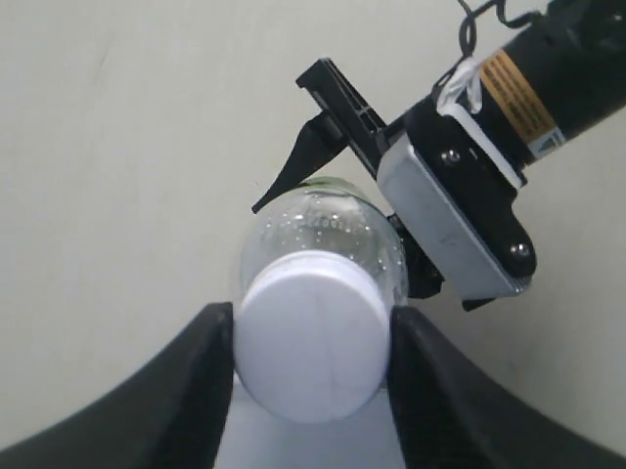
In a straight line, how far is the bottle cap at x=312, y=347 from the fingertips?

From the fingertips, the distance to the bottle cap at x=312, y=347 comes to 2.1 centimeters.

